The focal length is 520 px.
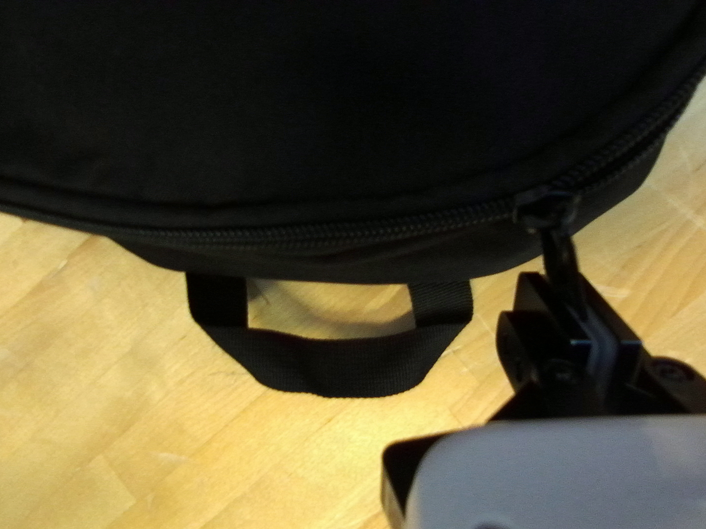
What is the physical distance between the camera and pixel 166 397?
0.24 m

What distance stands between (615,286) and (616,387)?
0.11 m

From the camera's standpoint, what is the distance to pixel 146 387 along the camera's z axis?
0.24 meters

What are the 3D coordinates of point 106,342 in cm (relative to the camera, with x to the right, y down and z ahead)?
(-11.7, 3.7, 24.2)

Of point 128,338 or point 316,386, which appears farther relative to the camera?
point 128,338

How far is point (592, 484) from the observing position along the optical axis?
71 millimetres

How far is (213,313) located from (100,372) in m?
0.07

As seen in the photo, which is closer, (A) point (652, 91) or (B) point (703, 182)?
(A) point (652, 91)

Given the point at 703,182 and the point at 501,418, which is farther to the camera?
the point at 703,182

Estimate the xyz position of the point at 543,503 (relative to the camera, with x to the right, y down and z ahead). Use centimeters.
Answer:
(2.5, 3.2, 6.9)

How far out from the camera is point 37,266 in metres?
0.25

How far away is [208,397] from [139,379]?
1.36 inches

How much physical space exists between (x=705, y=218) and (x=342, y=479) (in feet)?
0.62

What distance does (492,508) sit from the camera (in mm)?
69

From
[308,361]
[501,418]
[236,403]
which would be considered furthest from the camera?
[236,403]

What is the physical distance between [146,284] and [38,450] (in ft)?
0.31

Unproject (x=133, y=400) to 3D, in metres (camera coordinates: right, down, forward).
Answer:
(-0.103, 0.064, 0.238)

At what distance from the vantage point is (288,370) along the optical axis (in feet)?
0.68

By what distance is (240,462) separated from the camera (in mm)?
230

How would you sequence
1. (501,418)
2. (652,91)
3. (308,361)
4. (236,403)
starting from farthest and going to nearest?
(236,403), (308,361), (652,91), (501,418)

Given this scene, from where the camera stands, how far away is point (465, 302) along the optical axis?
0.21m

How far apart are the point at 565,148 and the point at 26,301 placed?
0.814ft

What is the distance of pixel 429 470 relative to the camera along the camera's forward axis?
76mm
